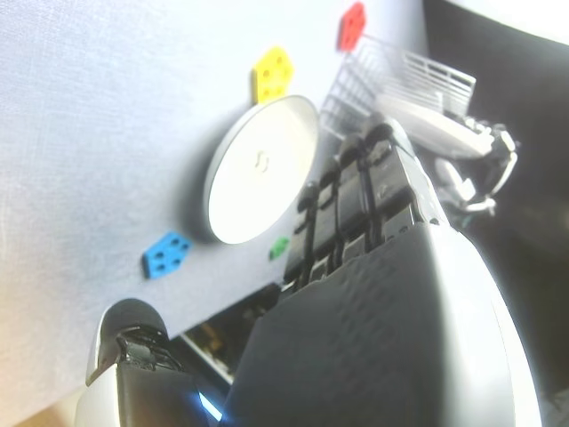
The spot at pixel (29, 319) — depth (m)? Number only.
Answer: 0.210
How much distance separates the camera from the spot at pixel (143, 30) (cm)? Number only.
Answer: 18.0
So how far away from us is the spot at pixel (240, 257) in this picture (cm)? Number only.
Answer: 44.0
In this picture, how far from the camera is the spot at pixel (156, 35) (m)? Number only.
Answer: 0.188
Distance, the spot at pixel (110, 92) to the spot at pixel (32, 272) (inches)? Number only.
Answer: 5.2
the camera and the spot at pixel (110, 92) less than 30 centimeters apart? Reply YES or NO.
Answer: YES
